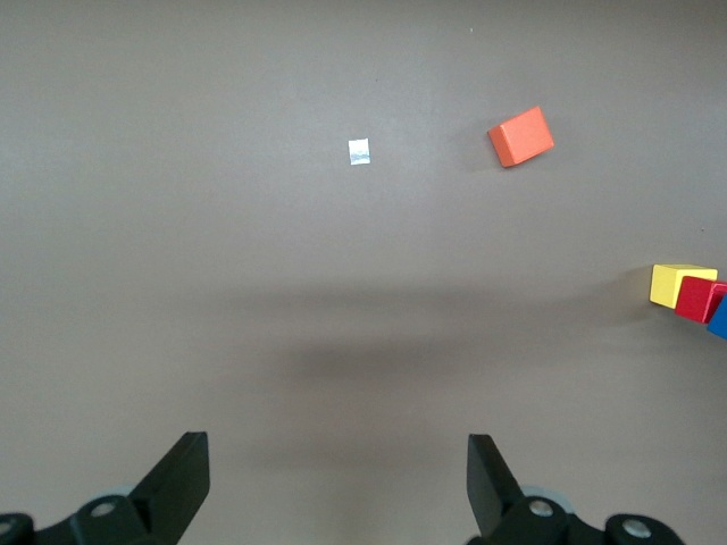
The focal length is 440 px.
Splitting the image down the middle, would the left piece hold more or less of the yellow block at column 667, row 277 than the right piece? Less.
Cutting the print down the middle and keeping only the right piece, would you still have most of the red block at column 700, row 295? Yes.
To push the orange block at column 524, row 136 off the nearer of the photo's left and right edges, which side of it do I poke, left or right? Left.
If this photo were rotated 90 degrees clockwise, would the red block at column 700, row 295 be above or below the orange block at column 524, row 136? Below.
